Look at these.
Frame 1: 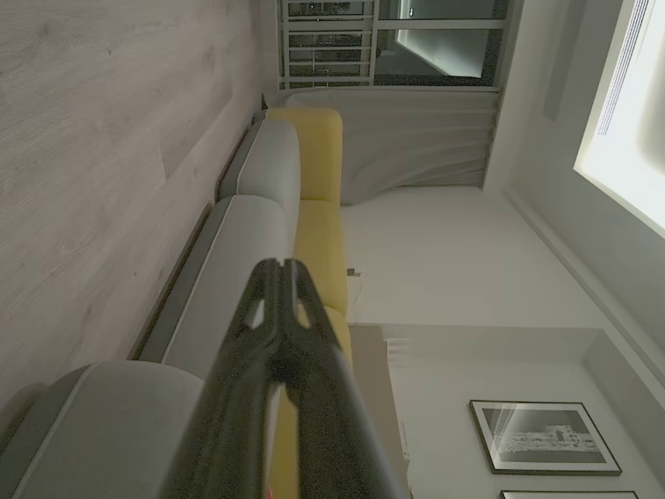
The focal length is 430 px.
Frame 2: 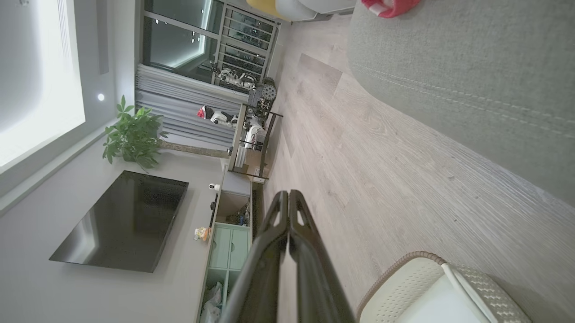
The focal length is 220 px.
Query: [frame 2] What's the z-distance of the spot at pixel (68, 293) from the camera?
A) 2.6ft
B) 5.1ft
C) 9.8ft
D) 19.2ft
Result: B)
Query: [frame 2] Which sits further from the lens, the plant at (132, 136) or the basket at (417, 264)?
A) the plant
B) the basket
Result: A)
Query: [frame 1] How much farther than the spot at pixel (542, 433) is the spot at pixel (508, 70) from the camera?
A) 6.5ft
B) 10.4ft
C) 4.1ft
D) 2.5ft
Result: C)
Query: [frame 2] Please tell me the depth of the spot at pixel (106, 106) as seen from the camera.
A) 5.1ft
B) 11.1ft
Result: B)
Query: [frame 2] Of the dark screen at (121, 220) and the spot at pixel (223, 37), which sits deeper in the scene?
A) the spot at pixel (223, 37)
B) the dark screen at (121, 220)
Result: A)
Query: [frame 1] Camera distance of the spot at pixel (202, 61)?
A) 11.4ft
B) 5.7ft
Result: B)
